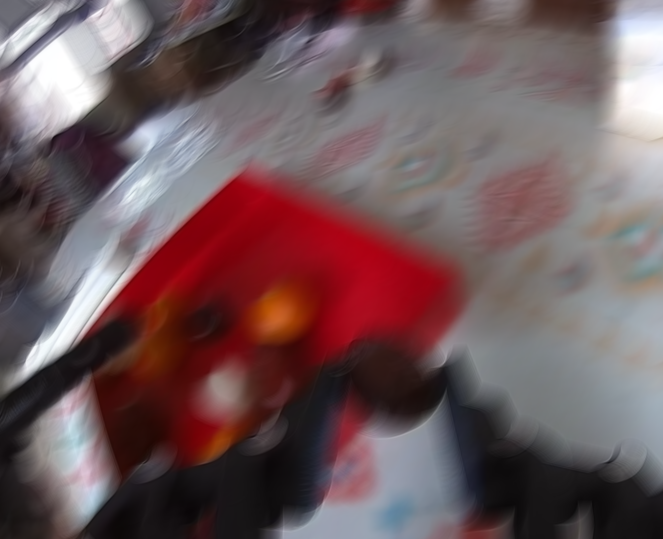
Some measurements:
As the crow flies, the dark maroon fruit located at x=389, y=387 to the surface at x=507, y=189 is 19.2 centimetres.
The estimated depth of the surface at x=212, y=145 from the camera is 50.3 centimetres.
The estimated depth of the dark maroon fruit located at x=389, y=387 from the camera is 11.2 centimetres.
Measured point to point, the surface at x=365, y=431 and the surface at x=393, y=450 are 1.9 centimetres apart.
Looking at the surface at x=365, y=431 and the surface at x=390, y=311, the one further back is the surface at x=390, y=311.
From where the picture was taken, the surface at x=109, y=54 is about 367.4 centimetres away.
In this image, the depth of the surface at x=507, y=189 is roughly 24.0 centimetres.
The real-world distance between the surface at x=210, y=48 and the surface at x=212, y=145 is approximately 399.1 centimetres.
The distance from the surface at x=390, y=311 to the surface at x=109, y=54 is 543.9 centimetres.
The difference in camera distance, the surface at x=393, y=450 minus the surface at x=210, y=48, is -334.7 centimetres.
